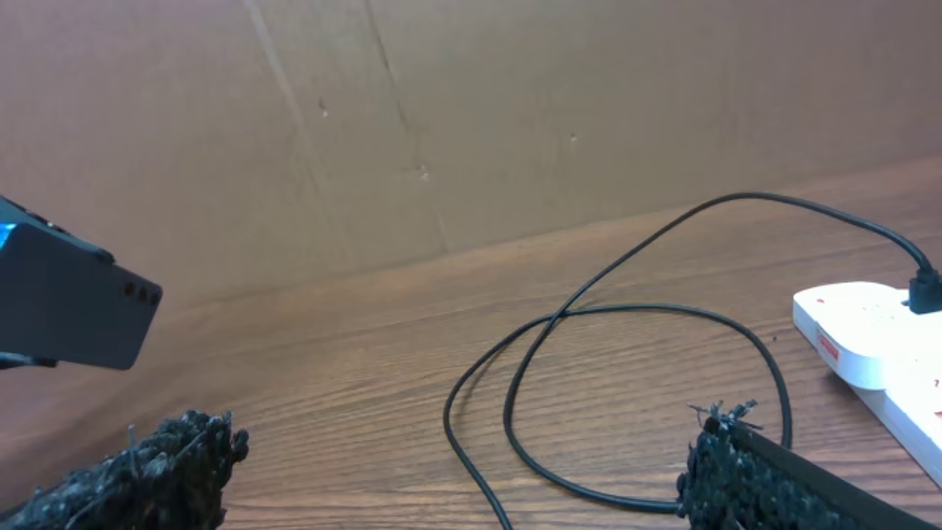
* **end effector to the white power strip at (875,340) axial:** 15.1 cm
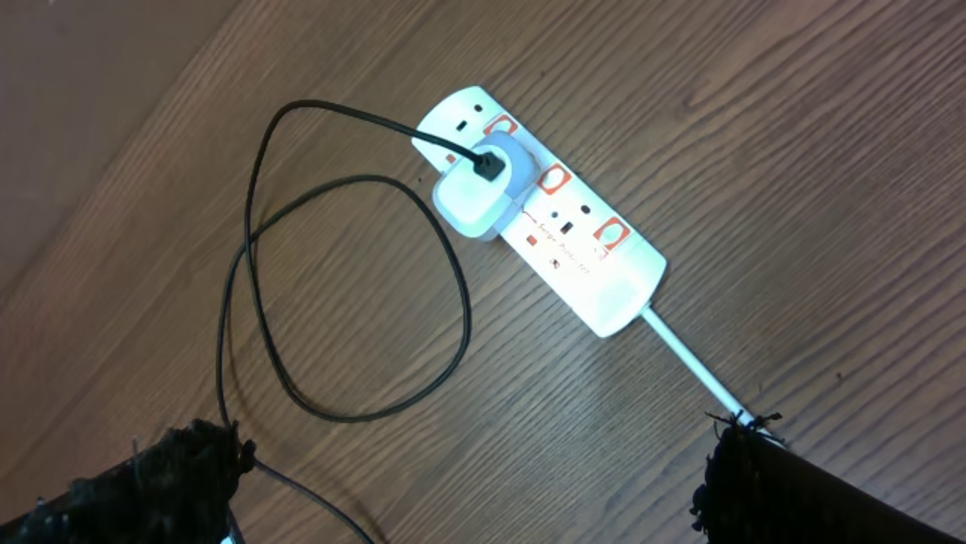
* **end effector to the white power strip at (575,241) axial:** 22.7 cm
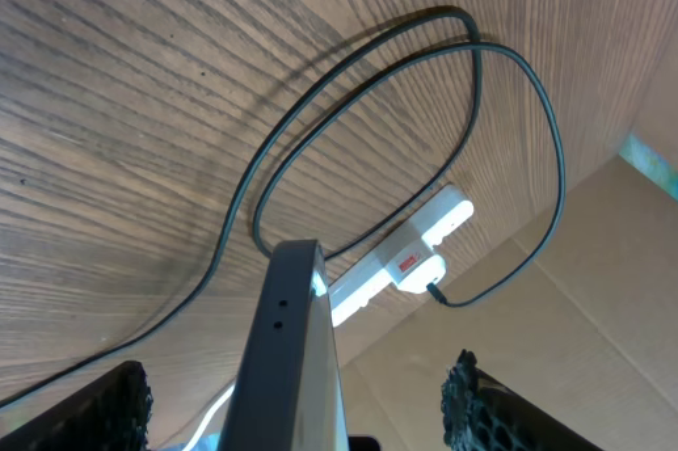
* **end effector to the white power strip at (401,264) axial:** 28.6 cm
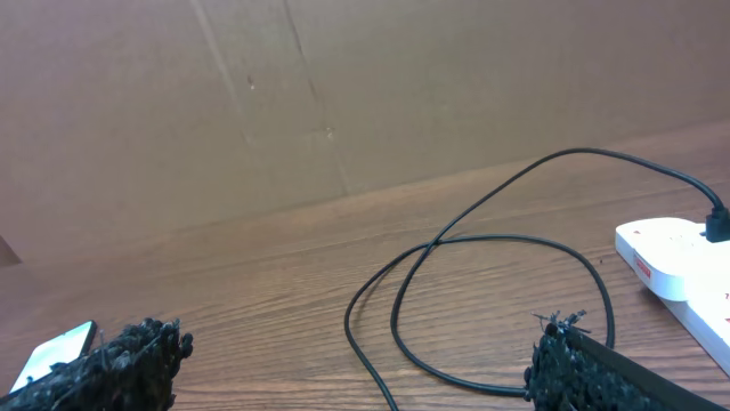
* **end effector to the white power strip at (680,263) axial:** 15.1 cm
